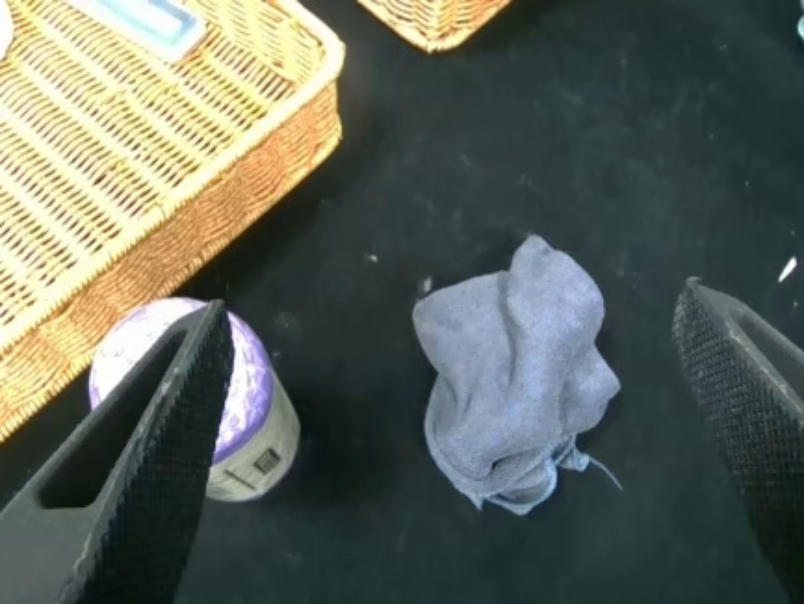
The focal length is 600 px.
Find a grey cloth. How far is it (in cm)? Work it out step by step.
Position in the image: (509, 326)
Edges: (464, 283), (569, 467)
Apparent span = sqrt((569 - 464)^2 + (467 - 283)^2) = 212 px
Real span ≈ 11.1 cm
Distance from the camera = focal length * real span / apparent span = 600 * 11.1 / 212 = 31.4 cm
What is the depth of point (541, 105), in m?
0.402
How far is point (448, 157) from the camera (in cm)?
38.0
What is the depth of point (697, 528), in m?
0.311
